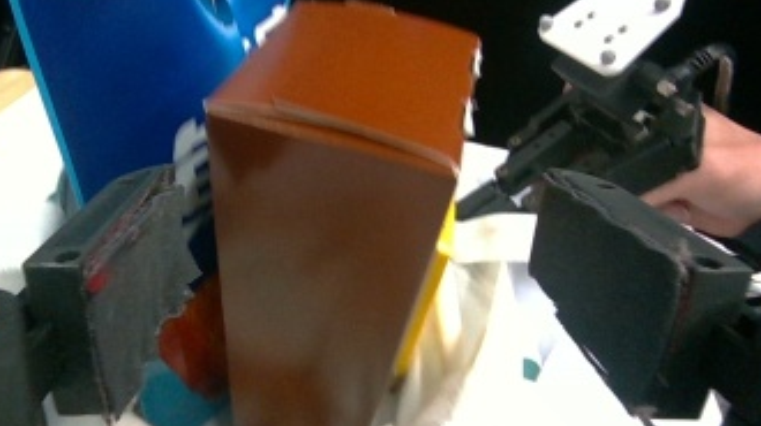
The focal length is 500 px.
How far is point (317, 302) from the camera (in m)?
0.13
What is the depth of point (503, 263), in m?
0.24
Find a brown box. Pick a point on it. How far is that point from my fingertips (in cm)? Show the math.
Where the fingertips would meet: pixel (353, 215), depth ≈ 11.4 cm
Brown box: pixel (337, 111), depth ≈ 10.4 cm
Forward = object depth - fingertip depth = 10.4 - 11.4 = -1.0 cm
Right of the fingertips ≈ -0.4 cm
Down from the fingertips ≈ -2.2 cm
Straight-line distance = √(forward² + right² + down²) = √((-1.0)² + (-0.4)² + (-2.2)²) = 2.4 cm
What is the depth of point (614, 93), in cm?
22.9
